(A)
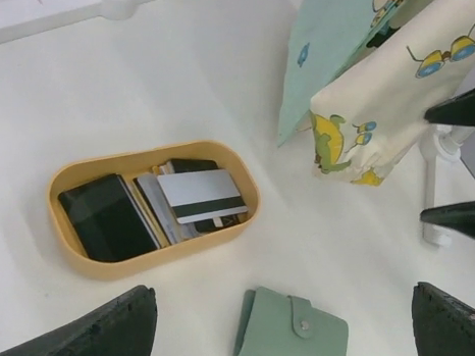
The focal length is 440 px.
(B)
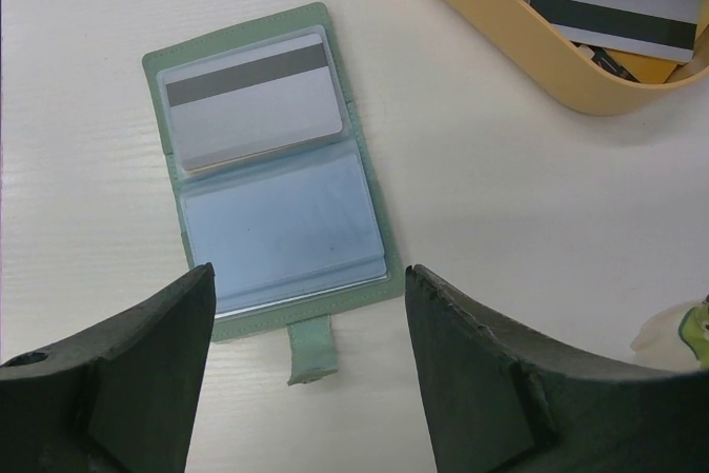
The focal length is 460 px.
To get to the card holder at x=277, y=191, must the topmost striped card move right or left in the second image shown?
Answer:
left
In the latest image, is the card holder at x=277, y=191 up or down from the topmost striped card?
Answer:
down
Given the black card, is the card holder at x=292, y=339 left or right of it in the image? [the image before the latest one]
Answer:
right
